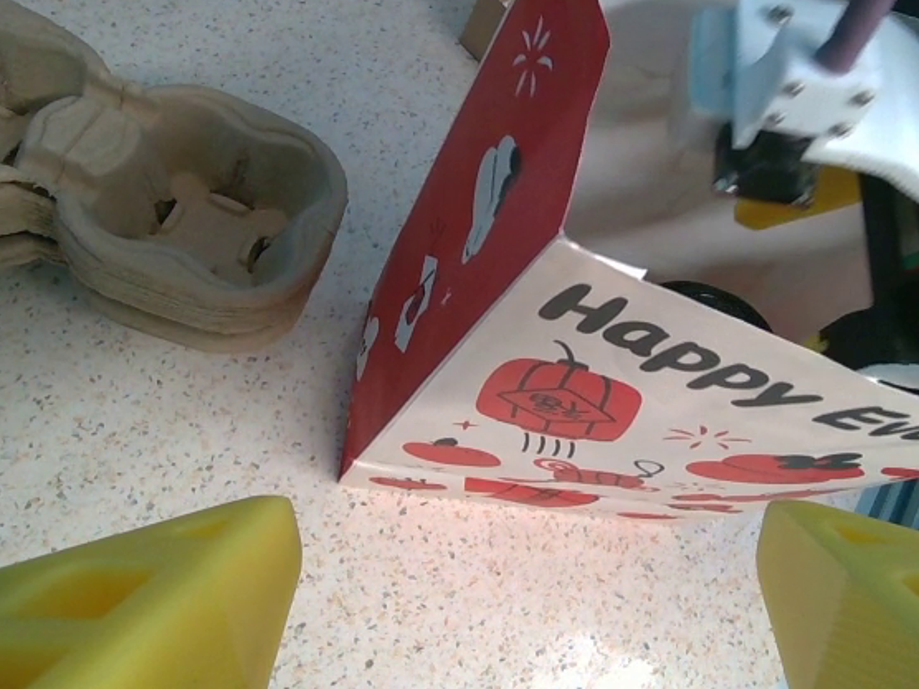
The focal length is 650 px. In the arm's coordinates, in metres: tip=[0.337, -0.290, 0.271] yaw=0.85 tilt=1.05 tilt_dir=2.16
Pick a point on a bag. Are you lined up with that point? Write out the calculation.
Bag: pixel (539, 377)
Going straight down, the gripper lands at: (307, 621)
Gap right in the picture ≈ 0.027 m
Gap up in the picture ≈ 0.049 m
Picture right, in the arm's axes = (cos(yaw), sin(yaw)) = (cos(0.85), sin(0.85)) = (0.660, 0.751)
Picture up, in the arm's axes = (-sin(yaw), cos(yaw)) = (-0.751, 0.660)
Move = gap right × picture right + gap up × picture up = 0.027 × (0.660, 0.751) + 0.049 × (-0.751, 0.660) = (-0.019, 0.053) m
New position = tip + move = (0.337, -0.290) + (-0.019, 0.053) = (0.318, -0.237) m
Distance to move = √((-0.019)² + 0.053²) = 0.056 m
Lined up (within 0.02 m)? 0.056 ≥ 0.02, so no
